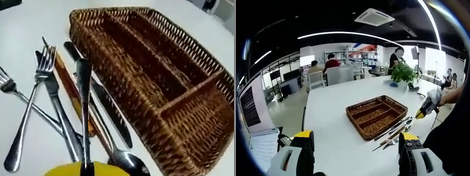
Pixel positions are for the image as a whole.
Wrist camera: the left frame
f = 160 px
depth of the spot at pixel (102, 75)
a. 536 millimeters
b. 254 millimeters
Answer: b
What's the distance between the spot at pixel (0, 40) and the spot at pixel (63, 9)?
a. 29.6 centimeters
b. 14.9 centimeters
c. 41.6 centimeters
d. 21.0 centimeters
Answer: d
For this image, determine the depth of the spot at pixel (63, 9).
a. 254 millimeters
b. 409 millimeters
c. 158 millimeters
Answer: b
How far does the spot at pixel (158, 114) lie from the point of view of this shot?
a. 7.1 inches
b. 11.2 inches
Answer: a
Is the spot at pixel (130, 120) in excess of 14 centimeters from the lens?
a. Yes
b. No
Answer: a
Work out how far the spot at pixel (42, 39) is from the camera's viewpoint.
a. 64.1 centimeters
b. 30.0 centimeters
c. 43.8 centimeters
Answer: b
